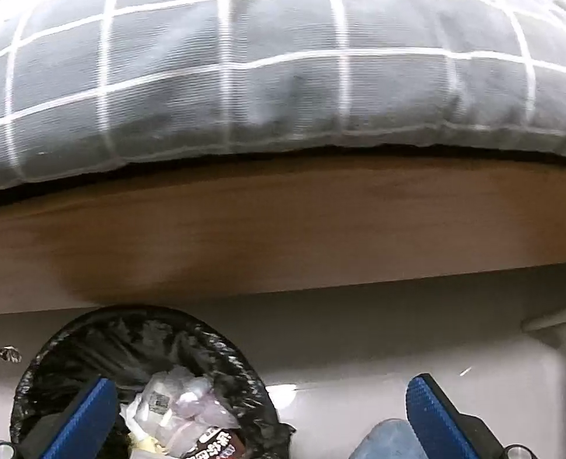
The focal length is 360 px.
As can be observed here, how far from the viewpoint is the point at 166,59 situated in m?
0.123

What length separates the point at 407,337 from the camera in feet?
1.806

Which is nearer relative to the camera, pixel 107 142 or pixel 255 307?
pixel 107 142

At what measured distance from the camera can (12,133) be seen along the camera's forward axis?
12.2 centimetres

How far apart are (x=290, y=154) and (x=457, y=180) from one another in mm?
106

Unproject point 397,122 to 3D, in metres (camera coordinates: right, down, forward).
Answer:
(0.050, -0.048, 0.147)

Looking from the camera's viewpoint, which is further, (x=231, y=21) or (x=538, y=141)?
(x=538, y=141)

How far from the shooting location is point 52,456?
0.058 metres

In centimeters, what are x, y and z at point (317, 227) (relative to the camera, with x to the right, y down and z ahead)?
(2.3, -0.2, 24.1)

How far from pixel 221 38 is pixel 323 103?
0.049 meters

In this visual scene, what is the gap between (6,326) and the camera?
0.554 m

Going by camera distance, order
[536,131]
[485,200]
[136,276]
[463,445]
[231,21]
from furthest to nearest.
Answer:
[136,276], [485,200], [536,131], [231,21], [463,445]

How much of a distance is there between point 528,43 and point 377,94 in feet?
0.309

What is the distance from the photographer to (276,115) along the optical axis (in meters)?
0.142

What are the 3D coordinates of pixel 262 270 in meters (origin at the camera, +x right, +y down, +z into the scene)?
(-0.016, 0.033, 0.289)

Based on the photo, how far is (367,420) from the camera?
0.484m

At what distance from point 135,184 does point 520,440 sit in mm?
696

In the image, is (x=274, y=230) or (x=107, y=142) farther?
(x=274, y=230)

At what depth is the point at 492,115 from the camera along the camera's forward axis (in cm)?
14.4

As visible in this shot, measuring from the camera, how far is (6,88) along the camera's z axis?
0.117 m

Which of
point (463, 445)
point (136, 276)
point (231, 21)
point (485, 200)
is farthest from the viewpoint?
point (136, 276)

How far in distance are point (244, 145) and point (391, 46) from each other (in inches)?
3.03

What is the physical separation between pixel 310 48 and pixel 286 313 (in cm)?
48.8
